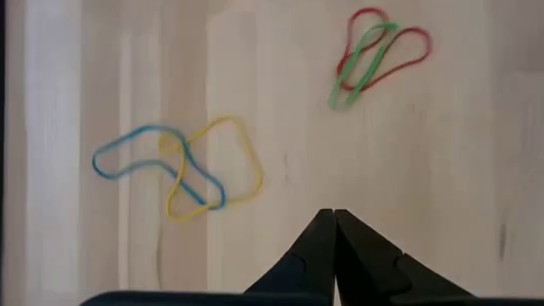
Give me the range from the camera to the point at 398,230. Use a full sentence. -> The point at 398,230 appears at a camera distance of 9.9 inches.
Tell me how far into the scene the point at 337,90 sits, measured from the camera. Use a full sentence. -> The range from the camera to the point at 337,90 is 10.7 inches.
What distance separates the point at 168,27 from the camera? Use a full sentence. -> Seen from the camera, the point at 168,27 lies at a depth of 12.7 inches.
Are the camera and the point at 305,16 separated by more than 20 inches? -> No.
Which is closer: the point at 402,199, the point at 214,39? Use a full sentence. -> Between the point at 214,39 and the point at 402,199, the nearer to the camera turns out to be the point at 402,199.
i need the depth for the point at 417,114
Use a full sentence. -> Along the camera's viewing axis, the point at 417,114 is 10.0 inches out.
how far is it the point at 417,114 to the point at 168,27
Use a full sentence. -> A string stretched from the point at 417,114 to the point at 168,27 would measure 9.4 inches.
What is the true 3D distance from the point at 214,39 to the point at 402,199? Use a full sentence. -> The estimated distance from the point at 402,199 to the point at 214,39 is 8.4 inches.
